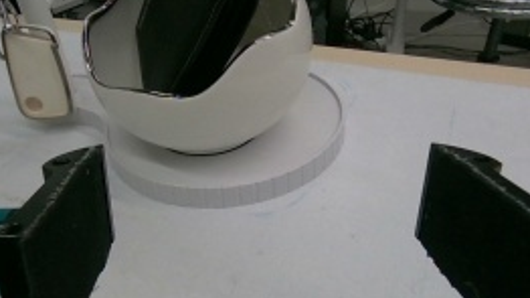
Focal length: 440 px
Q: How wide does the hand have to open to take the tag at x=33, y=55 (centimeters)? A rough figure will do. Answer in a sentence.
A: A gripper closing on the tag at x=33, y=55 needs an opening of about 4 cm.
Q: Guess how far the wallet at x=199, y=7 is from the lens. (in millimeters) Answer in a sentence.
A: The wallet at x=199, y=7 appears at a camera distance of 201 mm.
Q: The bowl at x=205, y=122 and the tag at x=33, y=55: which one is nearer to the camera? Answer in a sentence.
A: The nearer to the camera, of the bowl at x=205, y=122 and the tag at x=33, y=55, is the bowl.
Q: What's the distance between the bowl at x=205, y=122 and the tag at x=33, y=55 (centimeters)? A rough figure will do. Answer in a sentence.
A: The estimated distance from the tag at x=33, y=55 to the bowl at x=205, y=122 is 16 cm.
